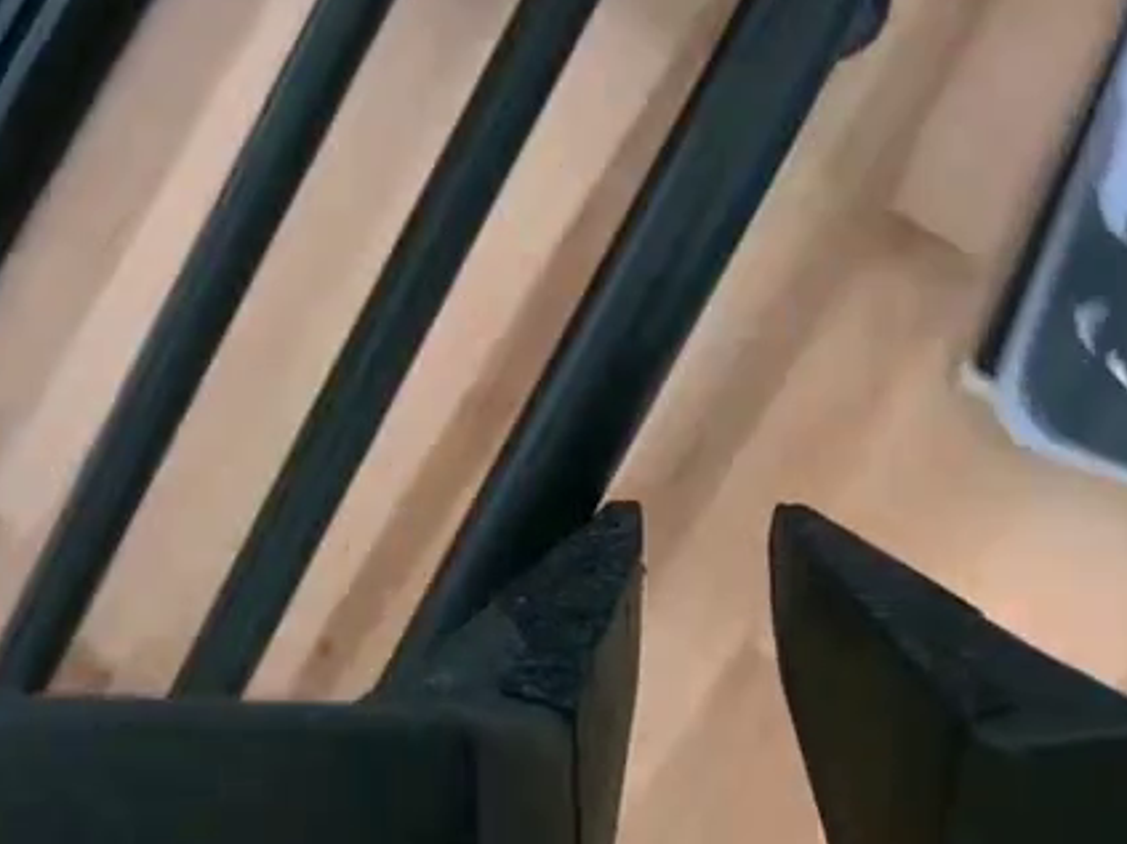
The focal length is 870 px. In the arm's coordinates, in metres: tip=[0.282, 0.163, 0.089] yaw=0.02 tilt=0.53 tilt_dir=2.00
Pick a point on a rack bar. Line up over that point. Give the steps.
Rack bar: pixel (672, 259)
Going straight down, the gripper lands at: (746, 533)
Gap right in the picture ~ 0.000 m
Gap up in the picture ~ 0.034 m
Picture right, in the arm's axes = (cos(yaw), sin(yaw)) = (cos(0.02), sin(0.02)) = (1.000, 0.020)
Picture up, in the arm's axes = (-sin(yaw), cos(yaw)) = (-0.020, 1.000)
Move = gap right * picture right + gap up * picture up = 0.000 * (1.000, 0.020) + 0.034 * (-0.020, 1.000) = (-0.001, 0.034) m
Goal = tip + move = (0.282, 0.163) + (-0.001, 0.034) = (0.281, 0.197) m
Distance to move = sqrt((-0.001)**2 + 0.034**2) = 0.034 m
Lined up to begin with (within 0.02 m)? 0.034 >= 0.02, so no
